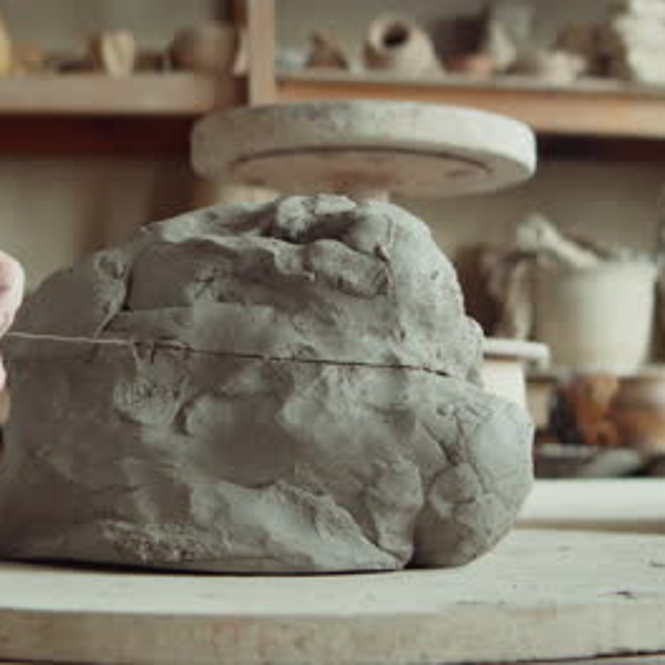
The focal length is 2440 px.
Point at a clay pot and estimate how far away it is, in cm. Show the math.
Position in the image: (595, 313)
Edge pixels: (535, 311), (651, 316)
Size in the image = sqrt((651 - 535)^2 + (316 - 311)^2) = 116 px
True size: about 12.6 cm
Depth = focal length * true size / size in the image = 2440 * 12.6 / 116 = 265.0 cm
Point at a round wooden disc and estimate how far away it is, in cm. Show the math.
Position in the image: (363, 149)
Edge pixels: (192, 144), (535, 152)
Size in the image = sqrt((535 - 192)^2 + (152 - 144)^2) = 343 px
True size: about 29.3 cm
Depth = focal length * true size / size in the image = 2440 * 29.3 / 343 = 208.4 cm
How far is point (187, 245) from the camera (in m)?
1.542
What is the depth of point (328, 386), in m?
1.504
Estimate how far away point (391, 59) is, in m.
2.560
